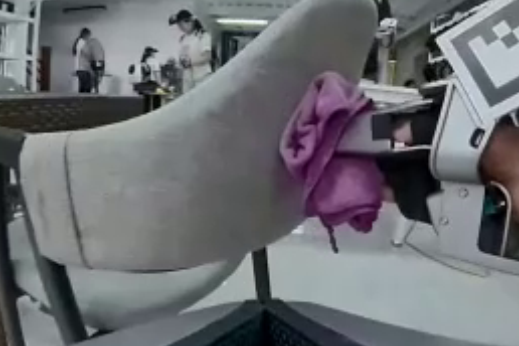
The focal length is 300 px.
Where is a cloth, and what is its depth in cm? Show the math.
Location: (330, 157)
Edges: (319, 78), (341, 227)
Apparent size = sqrt((341 - 319)^2 + (227 - 78)^2) = 151 px
Real size: about 13.6 cm
Distance = focal length * real size / apparent size = 300 * 13.6 / 151 = 27.0 cm
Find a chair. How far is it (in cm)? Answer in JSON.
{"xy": [188, 174], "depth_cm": 22.9}
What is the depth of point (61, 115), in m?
0.520
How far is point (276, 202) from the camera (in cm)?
29.0
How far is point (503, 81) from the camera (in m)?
0.135
